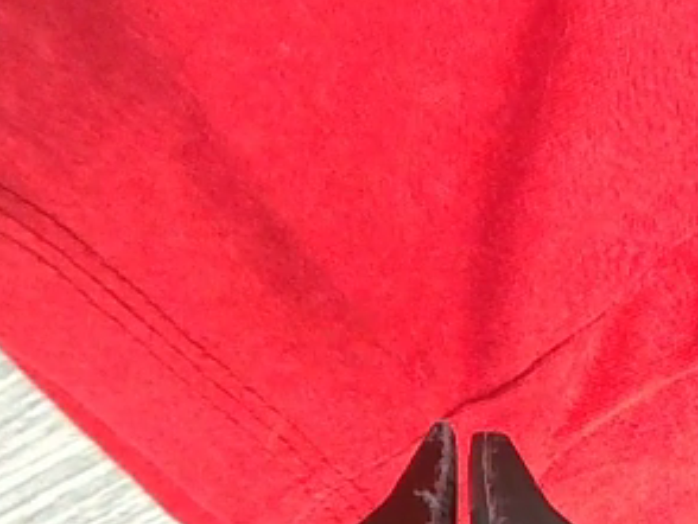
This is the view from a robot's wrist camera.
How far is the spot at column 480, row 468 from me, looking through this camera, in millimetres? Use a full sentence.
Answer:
In camera coordinates, the spot at column 480, row 468 has a depth of 119 mm.
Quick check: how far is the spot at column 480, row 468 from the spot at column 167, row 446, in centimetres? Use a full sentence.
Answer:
Between the spot at column 480, row 468 and the spot at column 167, row 446, the distance is 8 cm.
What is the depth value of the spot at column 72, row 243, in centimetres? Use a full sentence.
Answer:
The depth of the spot at column 72, row 243 is 16 cm.
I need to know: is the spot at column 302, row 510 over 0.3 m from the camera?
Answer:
Nope
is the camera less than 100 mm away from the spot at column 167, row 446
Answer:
Nope
